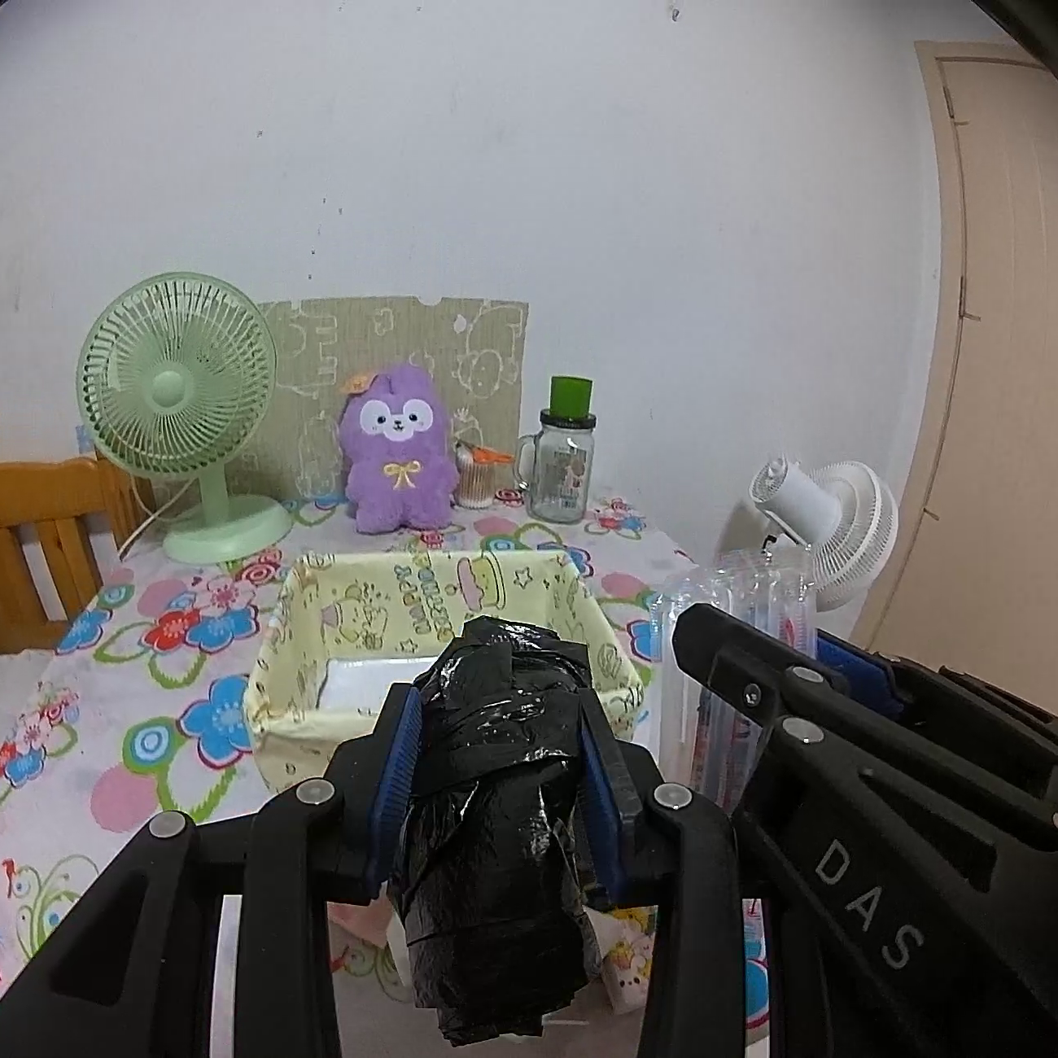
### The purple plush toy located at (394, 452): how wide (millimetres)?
136

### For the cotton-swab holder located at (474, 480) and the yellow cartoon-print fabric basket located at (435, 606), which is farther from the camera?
cotton-swab holder

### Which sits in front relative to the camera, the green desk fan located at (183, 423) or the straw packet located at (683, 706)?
straw packet

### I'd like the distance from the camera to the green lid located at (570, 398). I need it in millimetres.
579

